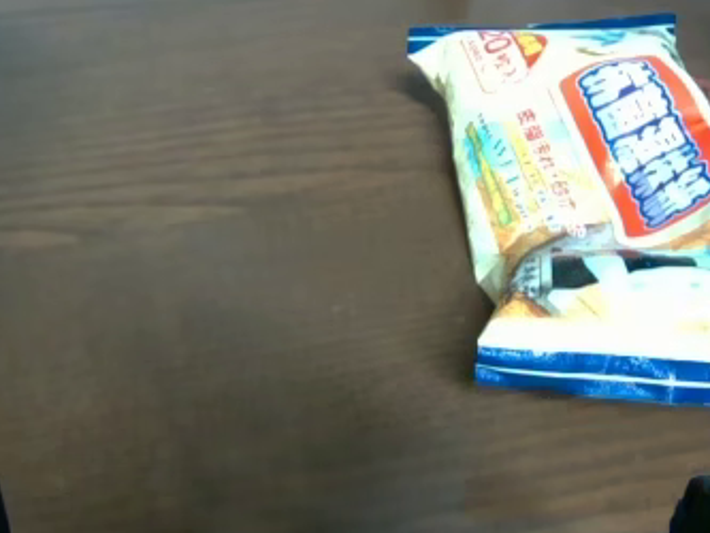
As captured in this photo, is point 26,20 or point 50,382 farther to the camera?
point 26,20

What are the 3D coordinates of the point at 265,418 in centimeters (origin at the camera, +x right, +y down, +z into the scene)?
(-3.2, 5.4, 24.3)

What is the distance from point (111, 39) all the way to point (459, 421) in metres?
0.311

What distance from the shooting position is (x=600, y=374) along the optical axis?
212 millimetres

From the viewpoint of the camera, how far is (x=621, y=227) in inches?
9.92

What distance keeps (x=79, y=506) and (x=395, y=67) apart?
274 mm

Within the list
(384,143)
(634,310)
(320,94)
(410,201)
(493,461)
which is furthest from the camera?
(320,94)

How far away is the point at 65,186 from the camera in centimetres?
32.3

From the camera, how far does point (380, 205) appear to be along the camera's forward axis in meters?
0.312

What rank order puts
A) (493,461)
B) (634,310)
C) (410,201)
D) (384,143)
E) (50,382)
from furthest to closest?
(384,143)
(410,201)
(50,382)
(493,461)
(634,310)

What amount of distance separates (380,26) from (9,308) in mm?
262

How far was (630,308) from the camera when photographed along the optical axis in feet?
0.694

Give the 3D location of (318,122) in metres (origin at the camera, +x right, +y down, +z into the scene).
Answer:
(-0.019, -0.073, 0.353)

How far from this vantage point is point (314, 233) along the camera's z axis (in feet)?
0.989

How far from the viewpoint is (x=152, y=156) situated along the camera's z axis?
0.337 meters

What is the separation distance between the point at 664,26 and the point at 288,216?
19.8 cm

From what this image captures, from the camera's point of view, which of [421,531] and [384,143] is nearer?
[421,531]

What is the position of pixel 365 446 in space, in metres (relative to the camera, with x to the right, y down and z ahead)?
(0.003, 0.061, 0.236)

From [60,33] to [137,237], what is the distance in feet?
0.630

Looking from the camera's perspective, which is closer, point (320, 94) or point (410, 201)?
point (410, 201)

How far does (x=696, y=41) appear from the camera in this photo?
15.77 inches

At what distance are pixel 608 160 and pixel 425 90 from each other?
13.2cm

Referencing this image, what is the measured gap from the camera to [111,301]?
278 mm
